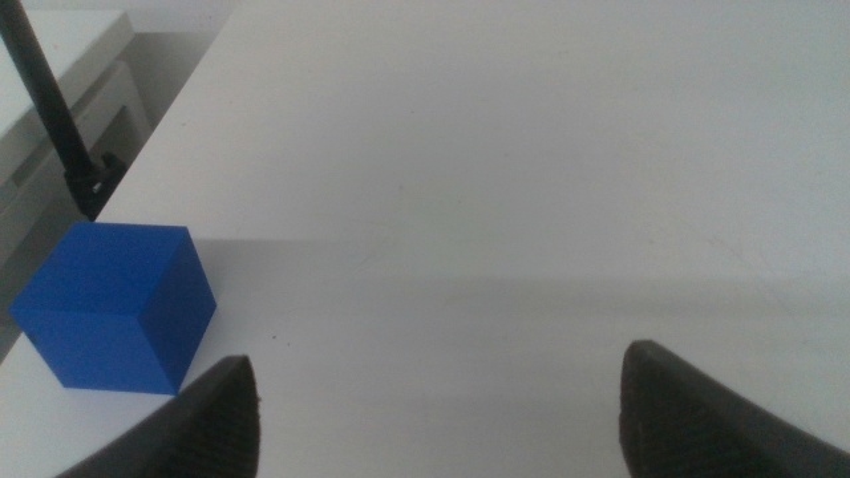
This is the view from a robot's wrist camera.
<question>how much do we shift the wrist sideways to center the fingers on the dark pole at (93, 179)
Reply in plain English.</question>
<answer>I'd say 23.4 cm to the left.</answer>
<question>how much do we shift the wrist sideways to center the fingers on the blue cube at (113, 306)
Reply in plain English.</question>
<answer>I'd say 11.4 cm to the left.</answer>
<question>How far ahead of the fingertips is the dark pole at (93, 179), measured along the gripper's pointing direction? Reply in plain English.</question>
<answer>Estimated 31.1 cm.</answer>
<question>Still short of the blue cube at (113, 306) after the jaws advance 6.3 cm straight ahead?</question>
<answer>yes</answer>
